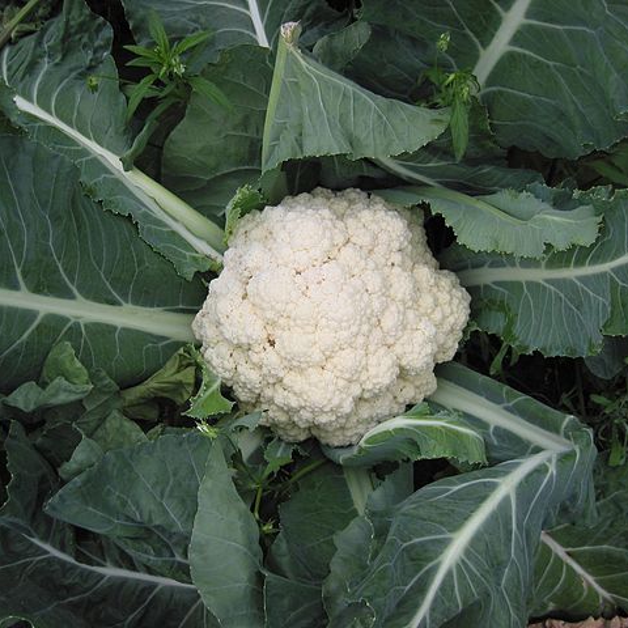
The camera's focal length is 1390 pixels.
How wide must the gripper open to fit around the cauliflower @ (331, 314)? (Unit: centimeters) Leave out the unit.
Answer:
17
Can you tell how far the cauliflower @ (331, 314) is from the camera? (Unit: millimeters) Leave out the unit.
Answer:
856
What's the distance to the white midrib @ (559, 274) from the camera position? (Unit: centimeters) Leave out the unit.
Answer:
87
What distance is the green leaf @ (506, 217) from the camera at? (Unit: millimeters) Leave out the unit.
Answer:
833
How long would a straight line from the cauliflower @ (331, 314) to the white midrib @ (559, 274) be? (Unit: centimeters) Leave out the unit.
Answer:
15
